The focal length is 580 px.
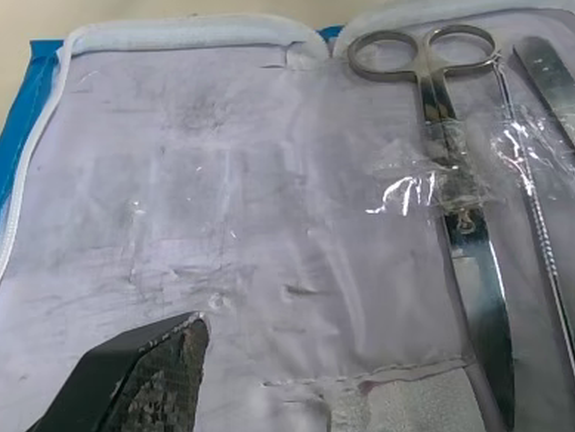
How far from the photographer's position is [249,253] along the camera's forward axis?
0.414 ft

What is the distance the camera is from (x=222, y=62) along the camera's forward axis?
0.185 m

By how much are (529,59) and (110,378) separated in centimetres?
14.7

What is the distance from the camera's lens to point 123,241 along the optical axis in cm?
13.4

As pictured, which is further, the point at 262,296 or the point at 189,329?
the point at 262,296

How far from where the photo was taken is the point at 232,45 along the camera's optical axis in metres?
0.193

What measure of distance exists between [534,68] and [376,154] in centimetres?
5.7

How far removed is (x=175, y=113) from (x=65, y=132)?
3.0cm

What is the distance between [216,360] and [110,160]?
2.80 inches

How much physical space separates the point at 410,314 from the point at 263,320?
0.028 metres

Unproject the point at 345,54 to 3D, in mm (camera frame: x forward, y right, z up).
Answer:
(181, 18, 49)

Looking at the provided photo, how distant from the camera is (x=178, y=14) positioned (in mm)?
219

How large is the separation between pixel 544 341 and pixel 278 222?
0.061 meters

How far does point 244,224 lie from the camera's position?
0.133 m

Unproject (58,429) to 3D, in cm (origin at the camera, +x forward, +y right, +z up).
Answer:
(6.2, -2.4, -2.2)

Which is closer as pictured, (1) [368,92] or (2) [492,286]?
(2) [492,286]

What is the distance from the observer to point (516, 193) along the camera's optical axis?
12.8cm

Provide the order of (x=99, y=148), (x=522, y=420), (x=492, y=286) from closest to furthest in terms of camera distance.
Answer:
1. (x=522, y=420)
2. (x=492, y=286)
3. (x=99, y=148)

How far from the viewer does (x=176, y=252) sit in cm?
13.0

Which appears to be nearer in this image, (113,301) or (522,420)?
(522,420)

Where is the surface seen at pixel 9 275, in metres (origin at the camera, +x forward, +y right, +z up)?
(0.132, -0.060, -0.013)

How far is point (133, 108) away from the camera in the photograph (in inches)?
6.83

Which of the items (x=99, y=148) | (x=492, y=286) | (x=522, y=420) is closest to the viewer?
(x=522, y=420)
